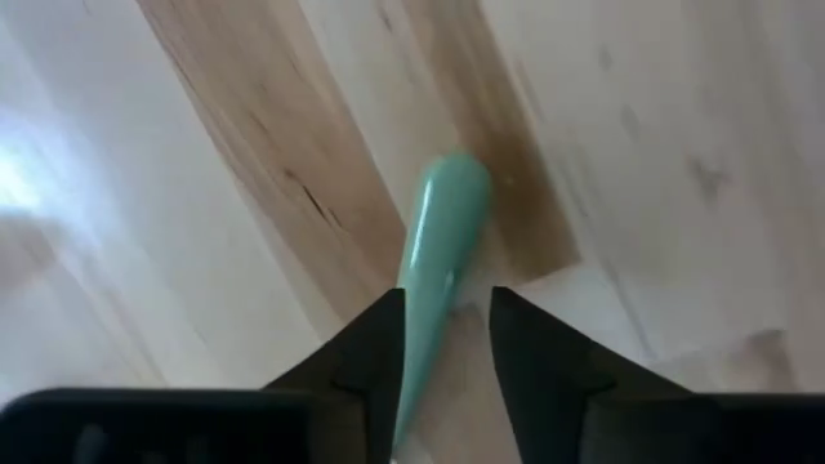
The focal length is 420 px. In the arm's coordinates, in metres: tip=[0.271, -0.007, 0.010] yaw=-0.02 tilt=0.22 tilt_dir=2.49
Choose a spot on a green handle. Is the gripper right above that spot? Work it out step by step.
Green handle: at (437, 259)
Going straight down, the gripper lands at: (456, 295)
Gap right in the image ≈ -0.005 m
Gap up in the image ≈ 0.011 m
Image right, in the arm's axes = (cos(yaw), sin(yaw)) = (cos(-0.02), sin(-0.02)) = (1.000, -0.020)
Image up, in the arm's axes = (-sin(yaw), cos(yaw)) = (0.020, 1.000)
Move = gap right × image right + gap up × image up = -0.005 × (1.000, -0.020) + 0.011 × (0.020, 1.000) = (-0.005, 0.011) m
Target = tip + move = (0.271, -0.007) + (-0.005, 0.011) = (0.266, 0.004) m
Length of the move = √((-0.005)² + 0.011²) = 0.012 m
Lined up (within 0.02 m)? 0.012 < 0.02, so yes
